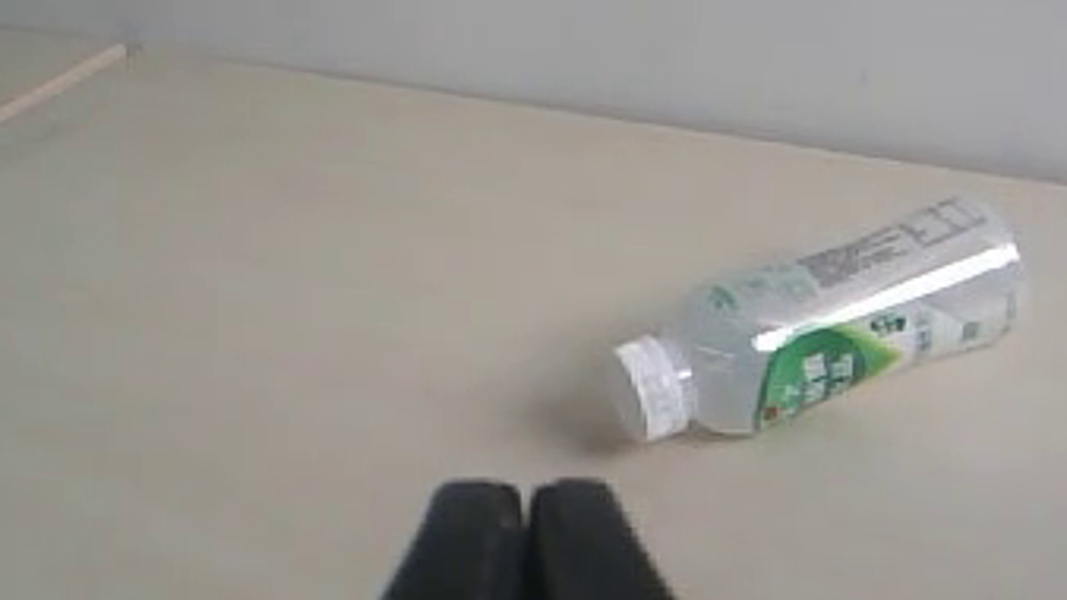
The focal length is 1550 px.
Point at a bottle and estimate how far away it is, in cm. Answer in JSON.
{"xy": [784, 336], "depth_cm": 61.5}
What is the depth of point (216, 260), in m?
0.854
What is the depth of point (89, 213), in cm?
93.4
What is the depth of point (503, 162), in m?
0.907
